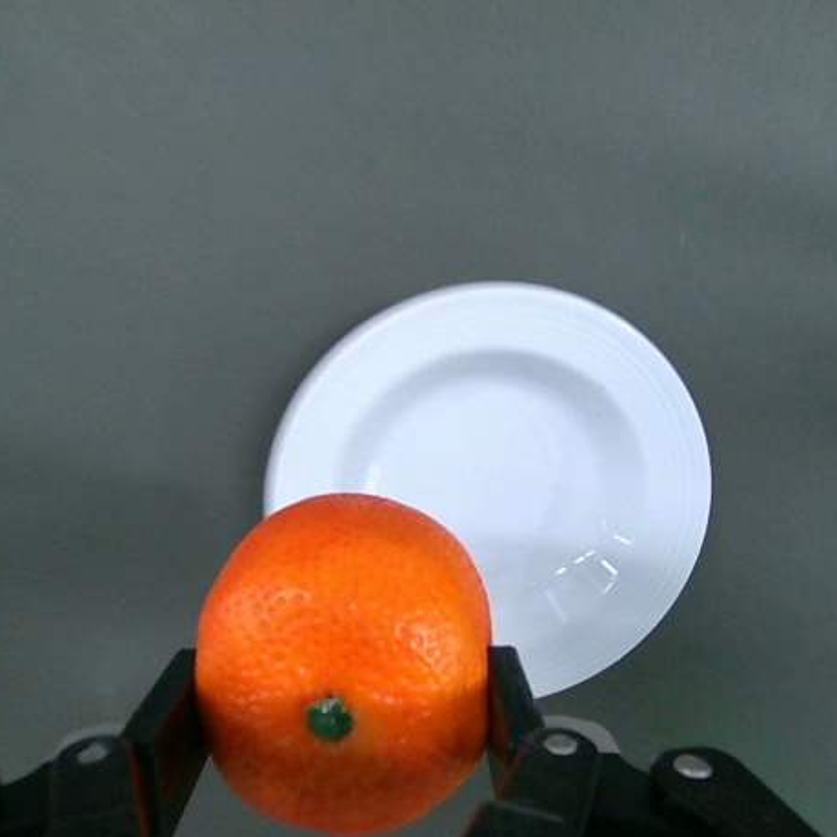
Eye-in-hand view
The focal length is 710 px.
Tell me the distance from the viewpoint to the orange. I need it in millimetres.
It's 136 mm away.

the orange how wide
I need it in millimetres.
62 mm or so.

